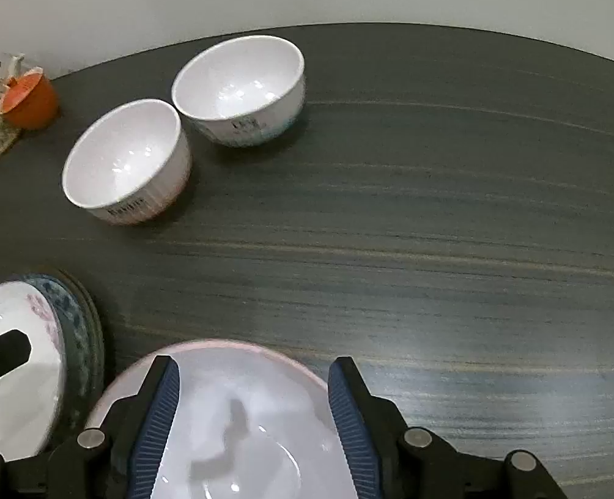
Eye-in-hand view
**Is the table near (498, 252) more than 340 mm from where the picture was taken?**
No

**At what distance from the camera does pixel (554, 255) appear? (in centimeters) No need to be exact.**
23 cm

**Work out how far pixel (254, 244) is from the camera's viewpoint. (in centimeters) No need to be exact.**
27 cm

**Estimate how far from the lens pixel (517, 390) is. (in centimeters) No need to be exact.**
20 cm

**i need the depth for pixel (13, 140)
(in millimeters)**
402 mm

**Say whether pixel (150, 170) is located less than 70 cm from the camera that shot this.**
Yes

